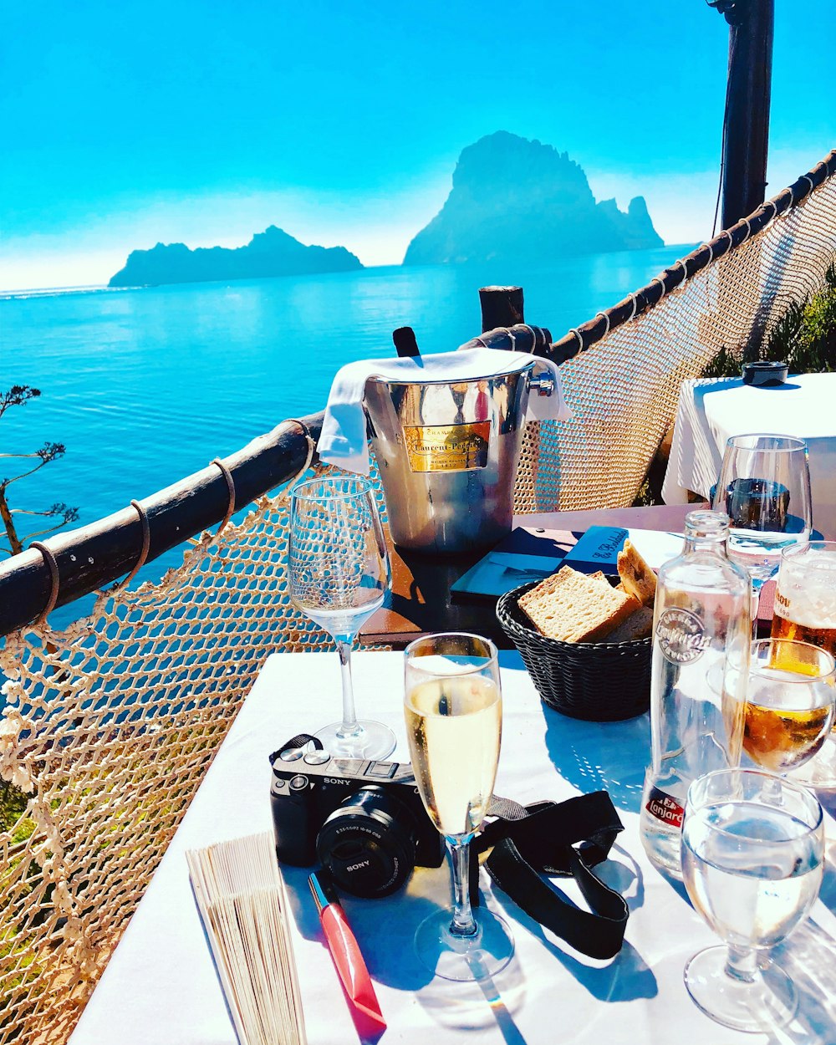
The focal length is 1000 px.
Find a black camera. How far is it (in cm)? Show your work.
Pixel: (351, 820)
Opposite edges: (272, 781), (439, 864)
Size in the image = √((439 − 272)² + (864 − 781)²) = 186 px
Real size ≈ 11.2 cm
Depth = focal length × real size ÷ size in the image = 1000 × 11.2 ÷ 186 = 60.2 cm
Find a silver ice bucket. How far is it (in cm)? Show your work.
Pixel: (451, 456)
Opposite edges: (425, 551), (469, 379)
Size in the image = √((469 − 425)² + (551 − 379)²) = 178 px
Real size ≈ 19.8 cm
Depth = focal length × real size ÷ size in the image = 1000 × 19.8 ÷ 178 = 111.2 cm
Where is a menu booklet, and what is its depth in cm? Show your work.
Pixel: (557, 553)
Opposite edges: (452, 584), (680, 534)
Size in the image = √((680 − 452)² + (584 − 534)²) = 233 px
Real size ≈ 24.0 cm
Depth = focal length × real size ÷ size in the image = 1000 × 24.0 ÷ 233 = 103.0 cm
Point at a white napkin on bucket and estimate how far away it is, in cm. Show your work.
Pixel: (421, 369)
Opposite edges: (325, 417), (555, 364)
Size in the image = √((555 − 325)² + (417 − 364)²) = 236 px
Real size ≈ 26.8 cm
Depth = focal length × real size ÷ size in the image = 1000 × 26.8 ÷ 236 = 113.6 cm
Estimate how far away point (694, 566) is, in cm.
59.1
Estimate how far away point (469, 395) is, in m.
1.08
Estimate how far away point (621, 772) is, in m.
0.68
